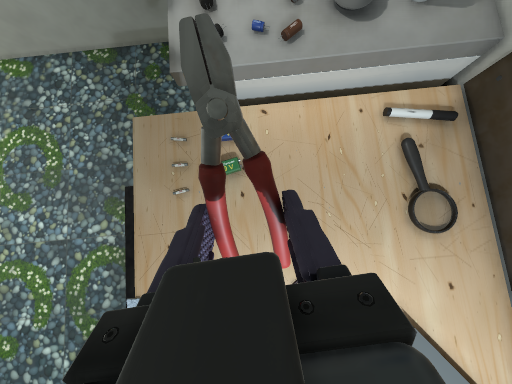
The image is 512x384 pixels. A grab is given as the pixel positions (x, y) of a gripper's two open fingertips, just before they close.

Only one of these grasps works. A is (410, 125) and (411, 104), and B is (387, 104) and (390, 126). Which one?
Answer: A

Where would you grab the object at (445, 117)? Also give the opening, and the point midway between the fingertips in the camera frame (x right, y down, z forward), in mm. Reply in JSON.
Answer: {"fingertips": [[417, 107], [417, 124]], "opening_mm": 37, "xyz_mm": [327, -154, 415]}

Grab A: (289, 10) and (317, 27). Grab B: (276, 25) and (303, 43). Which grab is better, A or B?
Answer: B

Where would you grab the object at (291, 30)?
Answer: [[283, 28], [296, 42]]

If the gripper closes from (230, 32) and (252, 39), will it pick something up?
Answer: No

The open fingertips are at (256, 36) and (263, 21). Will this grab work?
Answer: Yes

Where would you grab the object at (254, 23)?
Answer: [[260, 19], [260, 40]]

